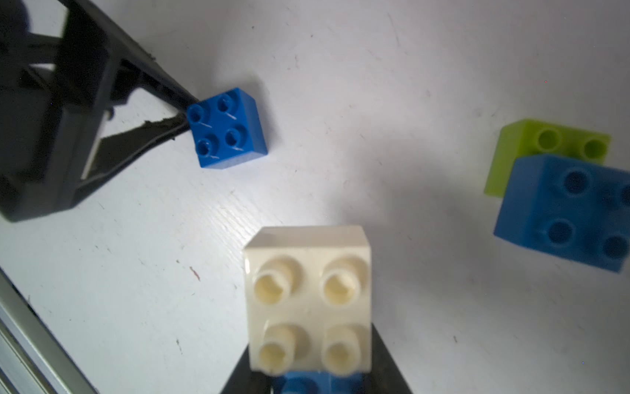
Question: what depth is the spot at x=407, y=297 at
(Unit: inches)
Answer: 5.3 in.

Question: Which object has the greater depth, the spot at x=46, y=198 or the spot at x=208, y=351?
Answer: The spot at x=208, y=351.

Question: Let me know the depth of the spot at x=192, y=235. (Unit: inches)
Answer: 6.0 in.

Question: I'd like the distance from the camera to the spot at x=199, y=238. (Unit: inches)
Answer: 6.0 in.

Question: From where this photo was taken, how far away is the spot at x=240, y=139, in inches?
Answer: 4.8 in.

